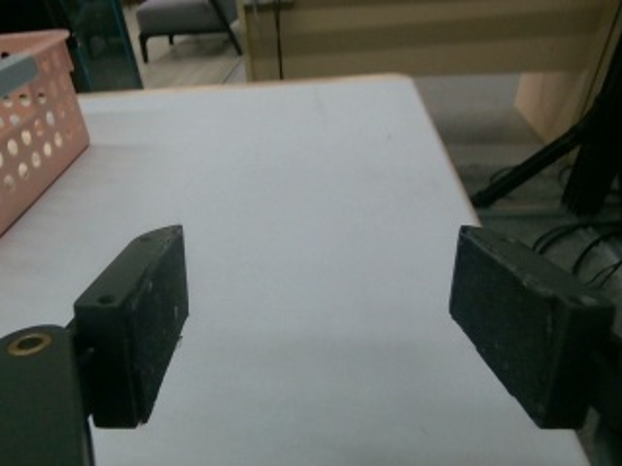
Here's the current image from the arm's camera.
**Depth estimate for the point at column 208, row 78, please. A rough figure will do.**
273 centimetres.

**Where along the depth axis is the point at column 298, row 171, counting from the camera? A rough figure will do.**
27 centimetres.

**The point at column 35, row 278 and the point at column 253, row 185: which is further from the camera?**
The point at column 253, row 185.

